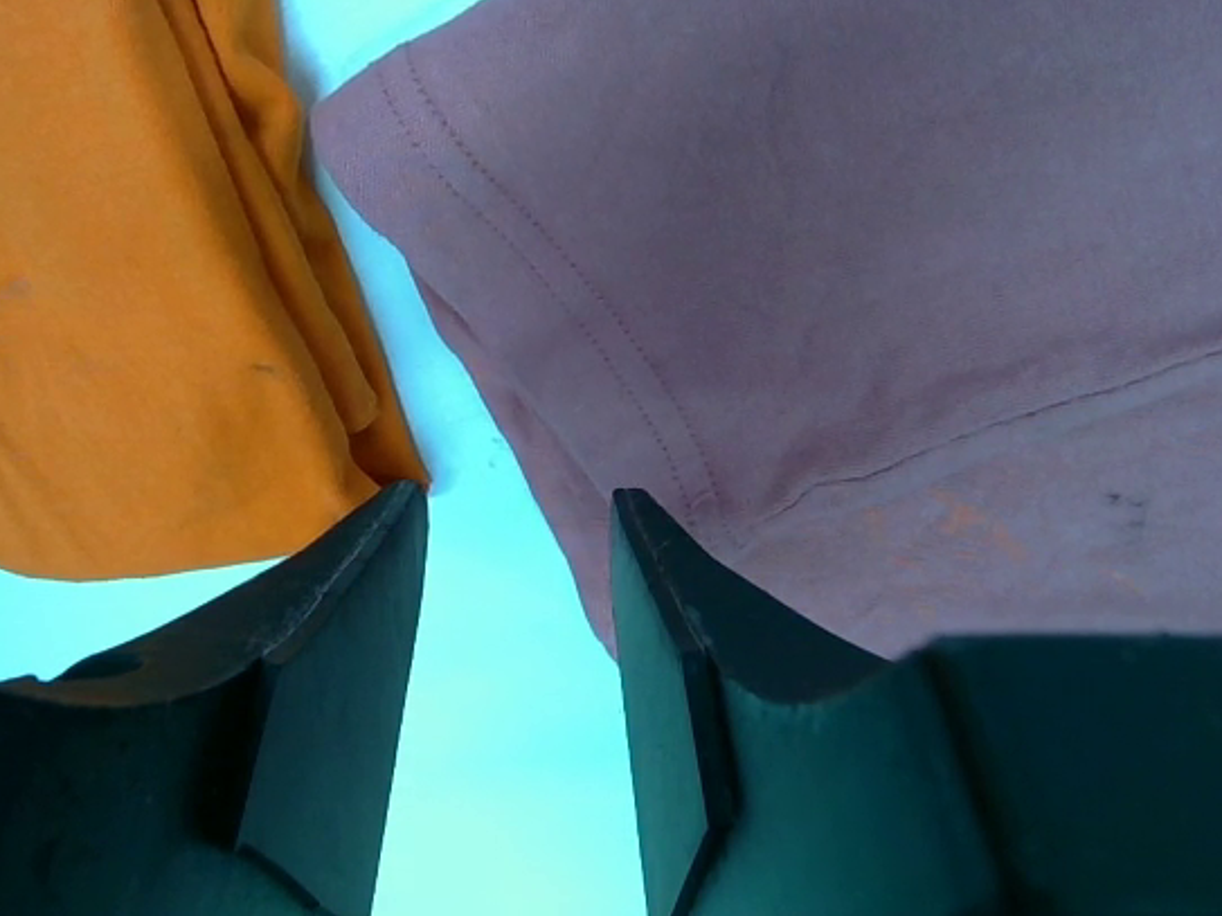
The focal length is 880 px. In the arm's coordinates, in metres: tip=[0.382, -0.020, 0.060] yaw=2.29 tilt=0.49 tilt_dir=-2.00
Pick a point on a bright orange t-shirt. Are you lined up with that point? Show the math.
Bright orange t-shirt: pixel (41, 187)
Where the gripper would land: (567, 400)
Offset right in the picture ≈ -0.099 m
Offset up in the picture ≈ 0.045 m
Picture right, in the arm's axes = (cos(yaw), sin(yaw)) = (cos(2.29), sin(2.29)) = (-0.659, 0.752)
Picture up, in the arm's axes = (-sin(yaw), cos(yaw)) = (-0.752, -0.659)
Move = offset right × picture right + offset up × picture up = -0.099 × (-0.659, 0.752) + 0.045 × (-0.752, -0.659) = (0.031, -0.104) m
Goal = tip + move = (0.382, -0.020) + (0.031, -0.104) = (0.413, -0.124) m
Length of the move = √(0.031² + (-0.104)²) = 0.109 m
Lined up (within 0.02 m)? 0.109 ≥ 0.02, so no
